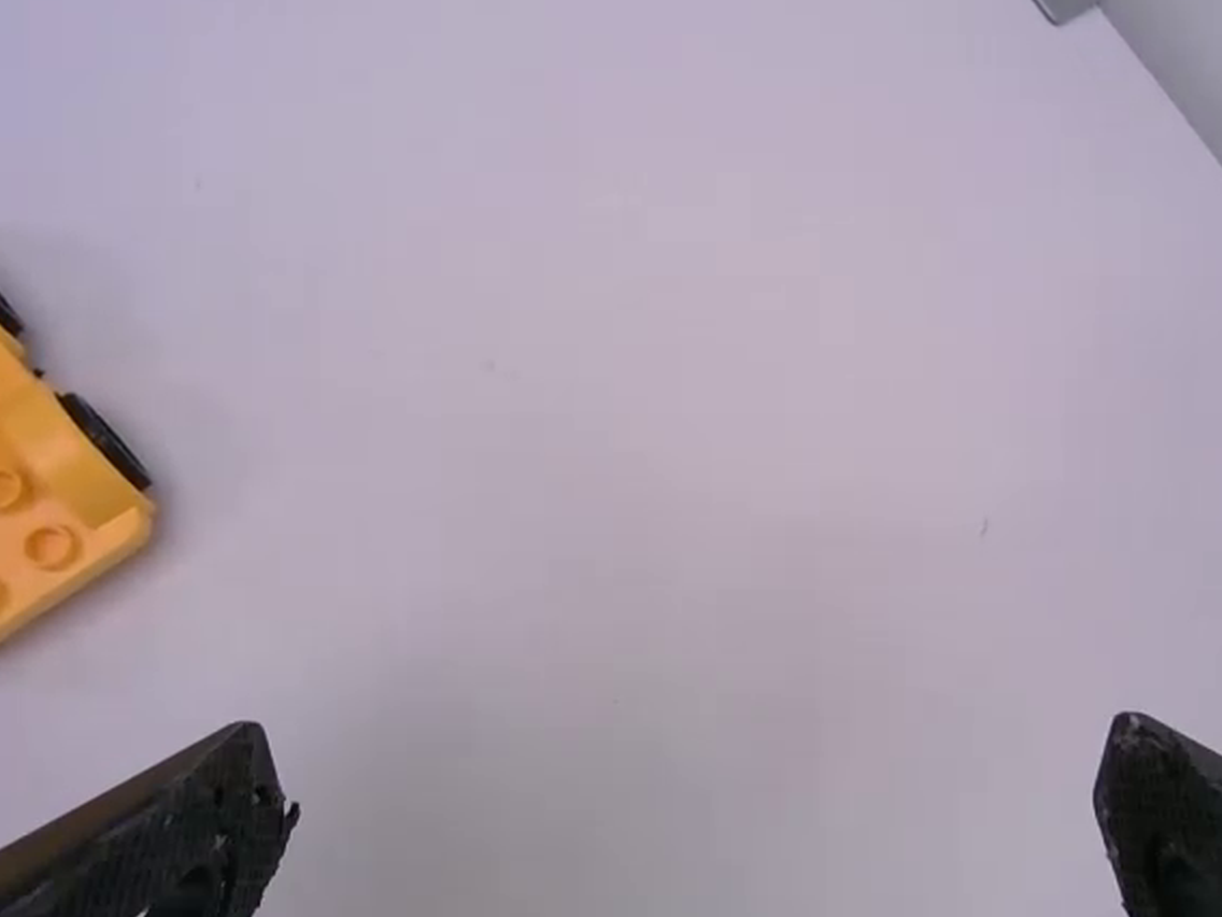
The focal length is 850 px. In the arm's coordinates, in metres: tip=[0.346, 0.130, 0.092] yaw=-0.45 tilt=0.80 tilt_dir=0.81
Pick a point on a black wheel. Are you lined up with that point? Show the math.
Black wheel: pixel (91, 425)
Going straight down, the gripper lands at: (542, 741)
Offset right in the picture ≈ -0.105 m
Offset up in the picture ≈ 0.068 m
Picture right, in the arm's axes = (cos(yaw), sin(yaw)) = (cos(-0.45), sin(-0.45)) = (0.900, -0.435)
Picture up, in the arm's axes = (-sin(yaw), cos(yaw)) = (0.435, 0.900)
Move = offset right · picture right + offset up · picture up = -0.105 · (0.900, -0.435) + 0.068 · (0.435, 0.900) = (-0.065, 0.107) m
Target = tip + move = (0.346, 0.130) + (-0.065, 0.107) = (0.281, 0.237) m
Distance to move = √((-0.065)² + 0.107²) = 0.125 m
Lined up (within 0.02 m)? 0.125 ≥ 0.02, so no
